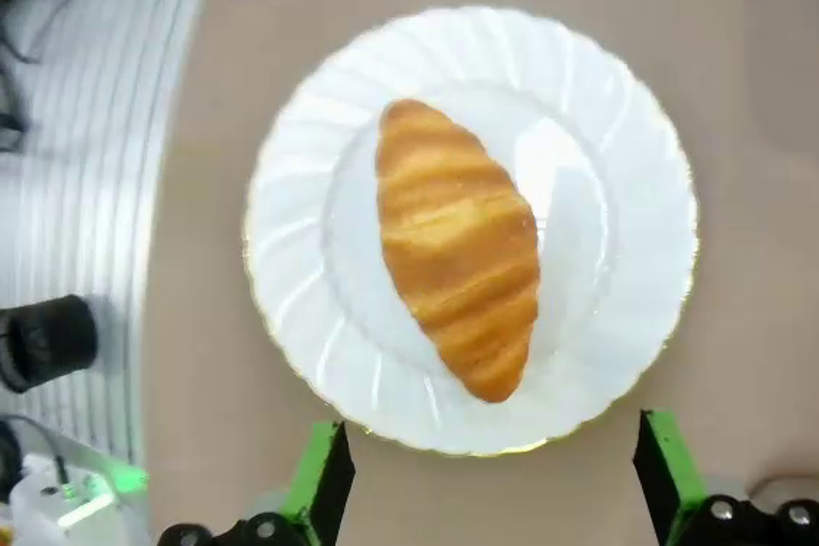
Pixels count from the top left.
### Would you mind estimating how wide the golden-brown ridged croissant is, in cm? Just the number.
6.4

### In the real world, how long is the golden-brown ridged croissant, in cm? Just the number.
12.5

### Find the depth of the white plate. In cm, please. Just the number.
24.0

